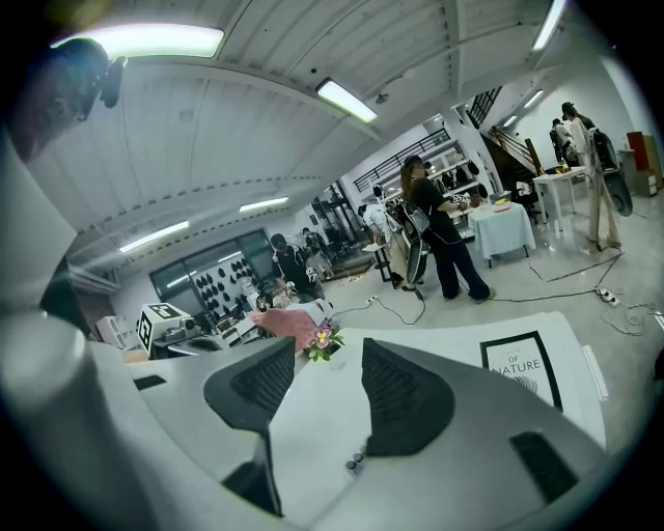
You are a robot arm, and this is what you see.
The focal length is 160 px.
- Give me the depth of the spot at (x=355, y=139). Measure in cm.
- 291.1 cm
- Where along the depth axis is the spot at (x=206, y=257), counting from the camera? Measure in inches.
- 143.6 in
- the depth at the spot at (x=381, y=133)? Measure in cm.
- 294.3 cm
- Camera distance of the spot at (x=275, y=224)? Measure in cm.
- 488.1 cm
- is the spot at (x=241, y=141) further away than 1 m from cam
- yes
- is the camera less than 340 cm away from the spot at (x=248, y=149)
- yes
